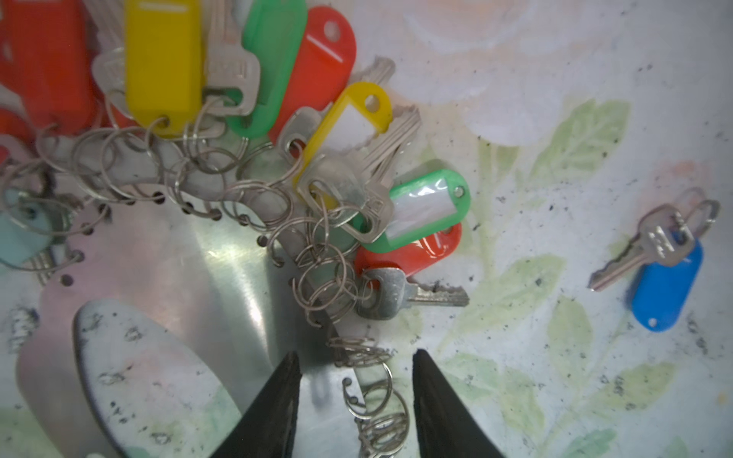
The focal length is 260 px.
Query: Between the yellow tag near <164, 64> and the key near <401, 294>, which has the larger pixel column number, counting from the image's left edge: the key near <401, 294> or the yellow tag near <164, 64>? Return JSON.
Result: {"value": "the key"}
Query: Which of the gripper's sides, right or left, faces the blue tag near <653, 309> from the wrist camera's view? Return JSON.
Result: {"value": "right"}
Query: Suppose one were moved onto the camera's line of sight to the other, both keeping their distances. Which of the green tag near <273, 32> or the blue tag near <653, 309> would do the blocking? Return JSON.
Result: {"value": "the green tag"}
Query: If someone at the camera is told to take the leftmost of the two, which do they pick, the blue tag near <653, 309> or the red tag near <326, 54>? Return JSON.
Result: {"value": "the red tag"}
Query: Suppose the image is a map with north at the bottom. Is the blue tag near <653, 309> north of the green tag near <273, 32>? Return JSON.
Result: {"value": "yes"}
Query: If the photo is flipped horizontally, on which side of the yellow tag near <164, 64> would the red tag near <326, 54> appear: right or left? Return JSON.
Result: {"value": "left"}
